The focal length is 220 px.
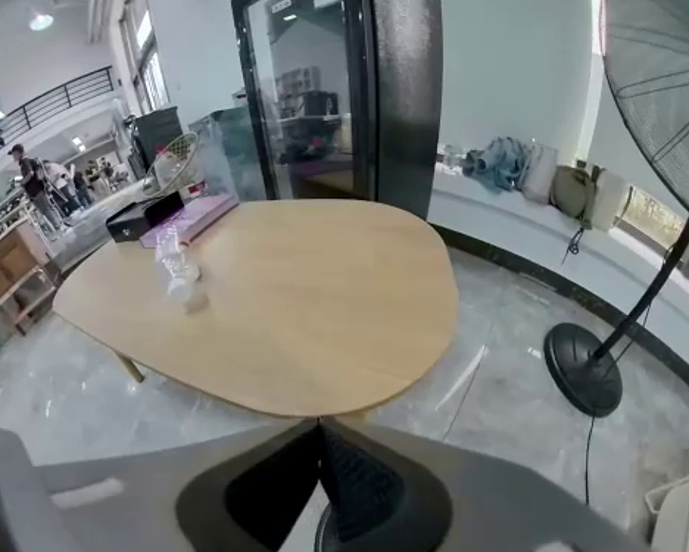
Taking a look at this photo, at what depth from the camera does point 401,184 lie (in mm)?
643

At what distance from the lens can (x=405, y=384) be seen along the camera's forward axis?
0.600 ft

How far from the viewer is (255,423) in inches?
20.40

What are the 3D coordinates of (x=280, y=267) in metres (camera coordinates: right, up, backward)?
(-0.097, 0.015, -0.333)

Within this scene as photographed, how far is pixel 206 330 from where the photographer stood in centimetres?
23.5

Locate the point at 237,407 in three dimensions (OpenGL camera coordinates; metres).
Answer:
(-0.098, -0.120, -0.169)

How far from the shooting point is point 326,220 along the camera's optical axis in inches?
18.16

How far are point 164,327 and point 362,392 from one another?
269mm

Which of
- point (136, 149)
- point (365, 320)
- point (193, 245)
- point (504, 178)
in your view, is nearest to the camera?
point (365, 320)

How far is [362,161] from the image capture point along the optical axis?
51.2cm

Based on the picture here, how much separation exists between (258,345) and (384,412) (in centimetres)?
50.9

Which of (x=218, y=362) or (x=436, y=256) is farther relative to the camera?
(x=436, y=256)

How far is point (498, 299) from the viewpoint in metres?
0.922

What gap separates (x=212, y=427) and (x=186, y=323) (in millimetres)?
490

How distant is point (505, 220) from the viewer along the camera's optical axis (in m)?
0.992

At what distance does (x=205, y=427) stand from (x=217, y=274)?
52.2 cm

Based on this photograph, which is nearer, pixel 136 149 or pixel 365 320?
pixel 365 320

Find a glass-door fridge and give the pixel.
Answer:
(342, 71)
